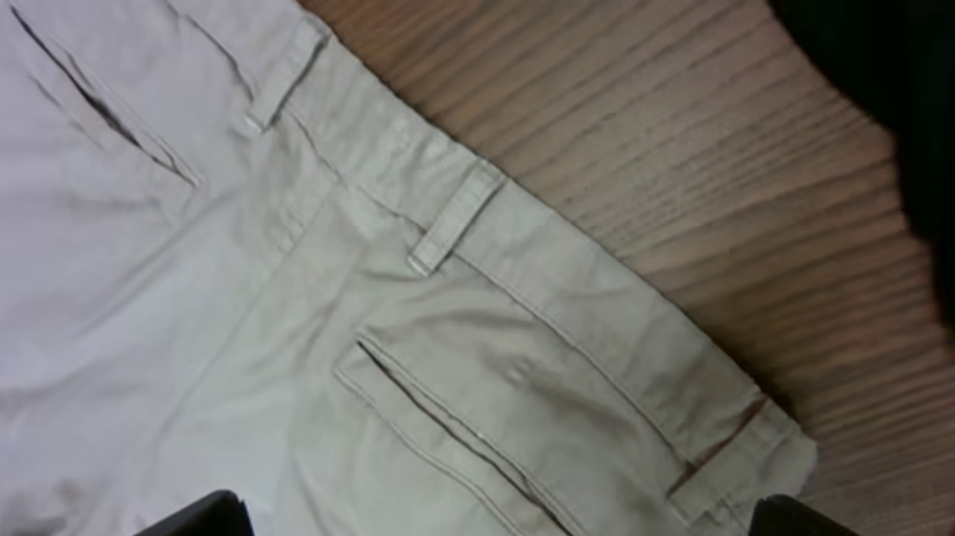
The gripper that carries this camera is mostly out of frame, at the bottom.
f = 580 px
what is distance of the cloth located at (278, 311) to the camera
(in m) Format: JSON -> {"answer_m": 0.277}
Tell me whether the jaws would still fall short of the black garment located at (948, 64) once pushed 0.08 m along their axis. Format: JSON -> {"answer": true}
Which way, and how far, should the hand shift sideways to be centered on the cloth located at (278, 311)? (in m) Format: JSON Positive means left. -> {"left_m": 0.108}
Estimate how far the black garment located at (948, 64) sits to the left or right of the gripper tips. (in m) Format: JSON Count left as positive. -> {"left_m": -0.134}
